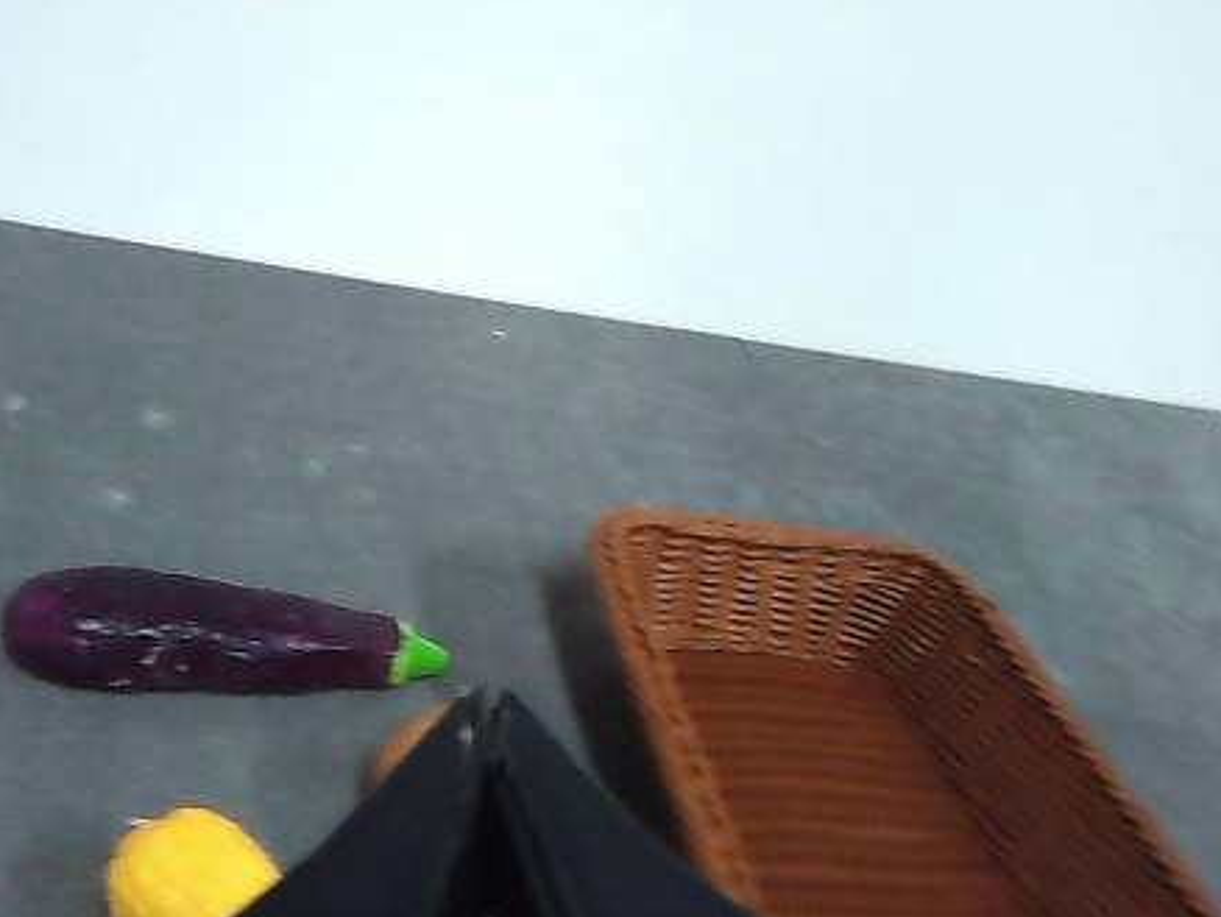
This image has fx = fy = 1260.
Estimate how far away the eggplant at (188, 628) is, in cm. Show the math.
Physical size ≈ 15.3 cm
Edge pixels: (4, 628), (411, 628)
Size in pixels = 411 − 4 = 407 px
Depth = focal length × physical size ÷ size in pixels = 1260 × 15.3 ÷ 407 = 47.4 cm
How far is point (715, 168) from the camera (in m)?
0.832
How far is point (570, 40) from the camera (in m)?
0.758
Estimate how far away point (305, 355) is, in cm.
71.7
